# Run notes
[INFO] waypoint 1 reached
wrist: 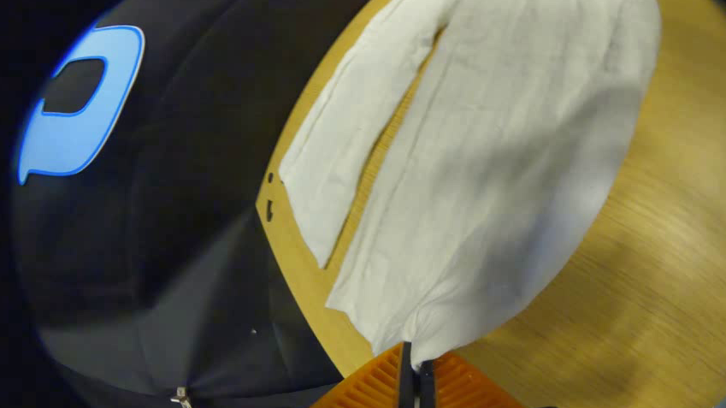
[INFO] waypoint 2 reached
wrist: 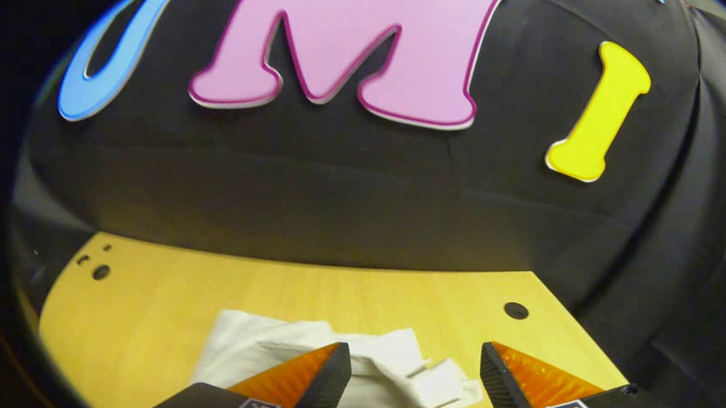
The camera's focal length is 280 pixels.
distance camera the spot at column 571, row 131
~30.5 centimetres
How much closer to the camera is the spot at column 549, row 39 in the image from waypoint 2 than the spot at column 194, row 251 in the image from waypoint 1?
29.5 centimetres
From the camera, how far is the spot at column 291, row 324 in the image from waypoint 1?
~60.4 centimetres
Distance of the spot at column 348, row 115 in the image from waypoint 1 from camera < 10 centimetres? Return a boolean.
false
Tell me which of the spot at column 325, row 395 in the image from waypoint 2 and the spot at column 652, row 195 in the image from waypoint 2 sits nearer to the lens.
the spot at column 325, row 395 in the image from waypoint 2
